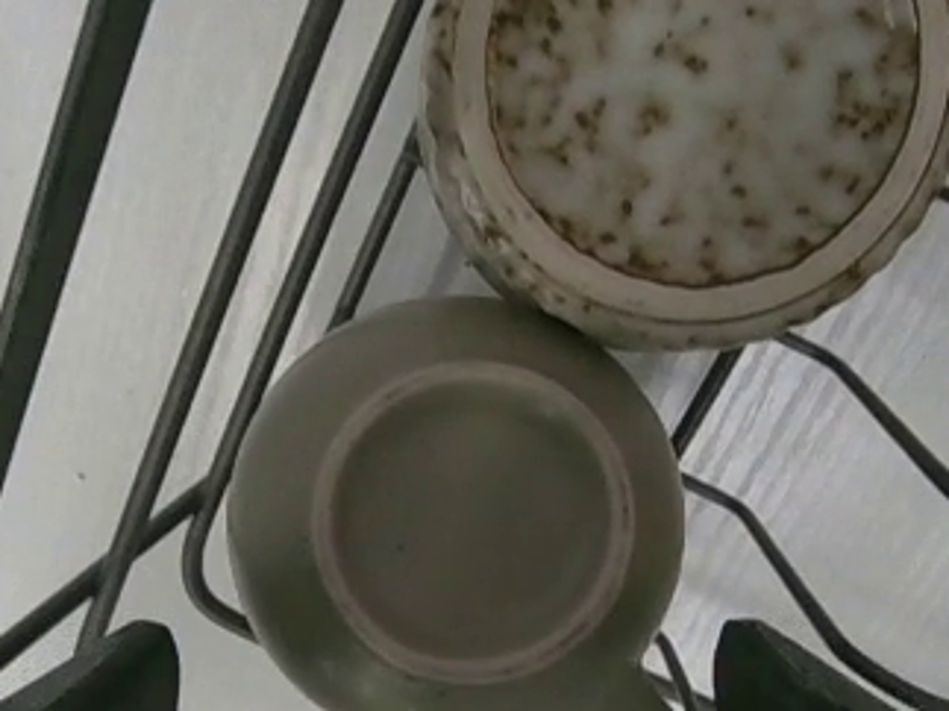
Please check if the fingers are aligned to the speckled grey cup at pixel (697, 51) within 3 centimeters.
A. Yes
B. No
B
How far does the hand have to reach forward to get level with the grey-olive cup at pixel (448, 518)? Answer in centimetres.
1.1 centimeters.
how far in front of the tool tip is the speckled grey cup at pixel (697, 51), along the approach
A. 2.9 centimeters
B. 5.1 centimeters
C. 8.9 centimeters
B
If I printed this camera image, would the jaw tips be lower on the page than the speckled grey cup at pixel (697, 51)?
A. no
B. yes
B
